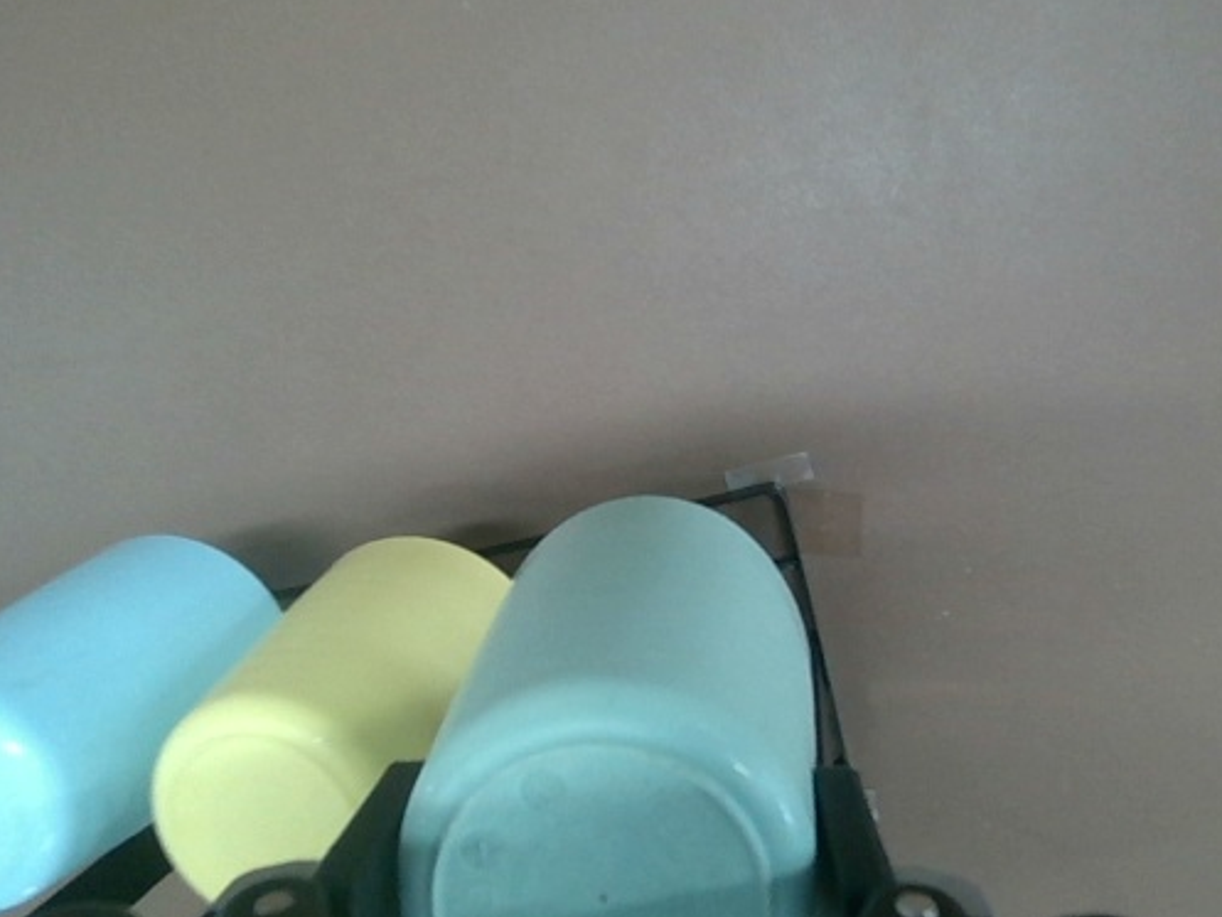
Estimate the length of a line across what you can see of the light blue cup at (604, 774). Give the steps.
Physical size ≈ 5.1 cm
Edges: (424, 774), (810, 774)
Apparent size = 810 − 424 = 386 px
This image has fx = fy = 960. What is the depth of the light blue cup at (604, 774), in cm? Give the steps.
Depth = focal length × physical size / apparent size = 960 × 5.1 / 386 = 12.7 cm
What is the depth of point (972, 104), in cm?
31.2
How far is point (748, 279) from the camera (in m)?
0.328
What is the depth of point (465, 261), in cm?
33.6
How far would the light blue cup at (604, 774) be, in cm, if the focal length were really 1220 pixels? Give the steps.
Depth = focal length × physical size / apparent size = 1220 × 5.1 / 386 = 16.1 cm
